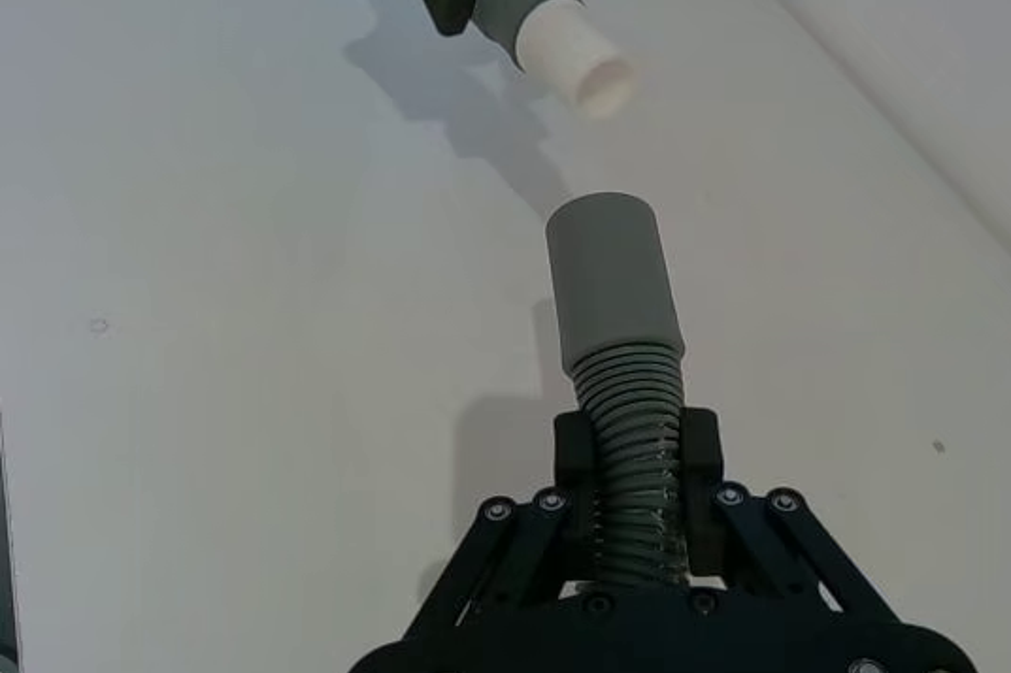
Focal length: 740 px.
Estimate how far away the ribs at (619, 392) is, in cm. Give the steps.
Real size ≈ 2.4 cm
Endpoints: (577, 398), (682, 384)
Apparent size = sqrt((682 - 577)^2 + (398 - 384)^2) = 106 px
Distance = focal length * real size / apparent size = 740 * 2.4 / 106 = 16.8 cm
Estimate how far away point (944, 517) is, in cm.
31.6
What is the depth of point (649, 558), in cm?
15.2
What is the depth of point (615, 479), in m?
0.158
